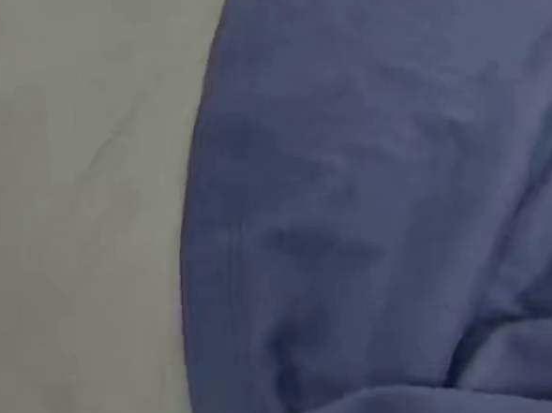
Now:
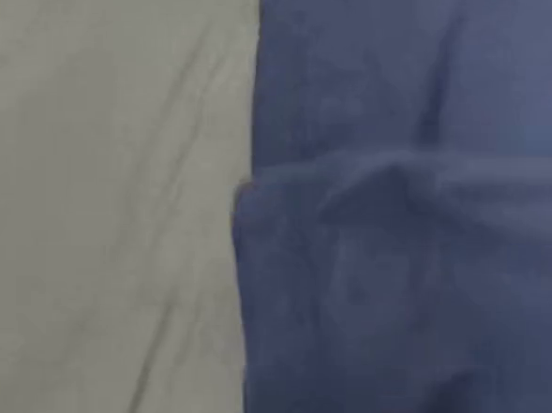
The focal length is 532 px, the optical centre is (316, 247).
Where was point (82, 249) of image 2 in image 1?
out of view
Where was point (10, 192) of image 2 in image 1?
out of view
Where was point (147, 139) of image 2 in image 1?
[65, 188]
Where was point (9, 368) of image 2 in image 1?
out of view
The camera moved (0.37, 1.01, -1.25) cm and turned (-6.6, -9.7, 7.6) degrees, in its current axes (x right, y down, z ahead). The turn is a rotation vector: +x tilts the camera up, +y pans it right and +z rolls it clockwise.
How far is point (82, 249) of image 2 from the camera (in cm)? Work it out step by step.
Match in image 1: out of view, so can't triangulate
Depth ~ 17.7 cm
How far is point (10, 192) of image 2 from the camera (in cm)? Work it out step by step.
Match in image 1: out of view, so can't triangulate
Depth ~ 19.0 cm
